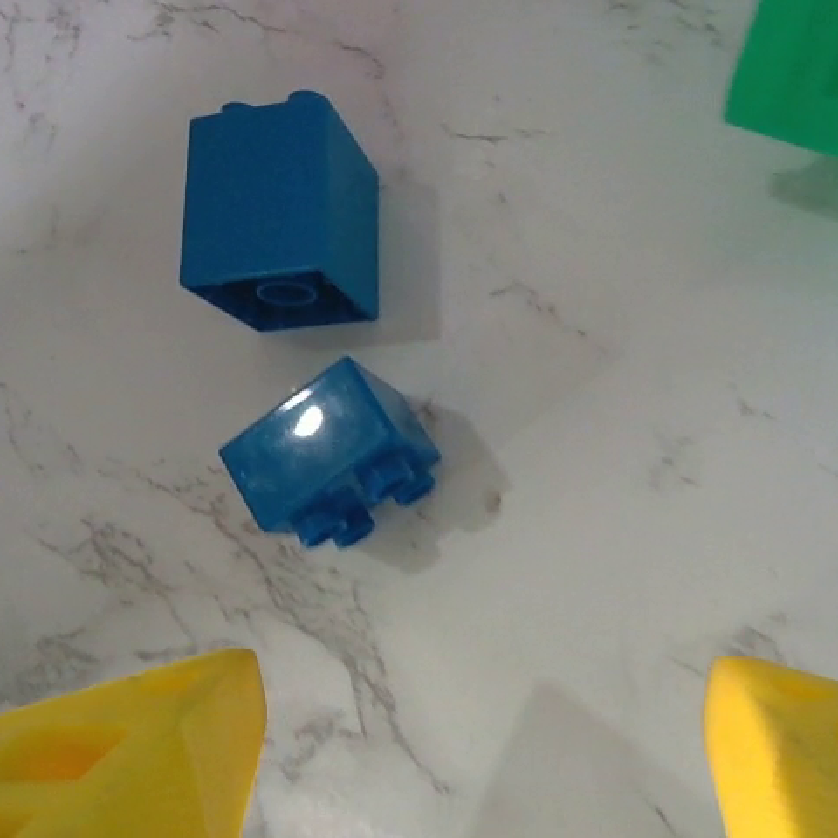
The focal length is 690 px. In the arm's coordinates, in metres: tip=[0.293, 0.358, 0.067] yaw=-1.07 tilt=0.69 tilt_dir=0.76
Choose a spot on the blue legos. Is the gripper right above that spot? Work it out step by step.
Blue legos: at (280, 217)
Going straight down, the gripper lands at: (537, 654)
Error right in the image ≈ -0.045 m
Error up in the image ≈ 0.085 m
Image right, in the arm's axes = (cos(yaw), sin(yaw)) = (cos(-1.07), sin(-1.07)) = (0.480, -0.877)
Image up, in the arm's axes = (-sin(yaw), cos(yaw)) = (0.877, 0.480)
Move = error right · image right + error up · image up = -0.045 · (0.480, -0.877) + 0.085 · (0.877, 0.480) = (0.053, 0.080) m
Goal = tip + move = (0.293, 0.358) + (0.053, 0.080) = (0.346, 0.438) m
Distance to move = √(0.053² + 0.080²) = 0.096 m
Lined up (within 0.02 m)? 0.096 ≥ 0.02, so no
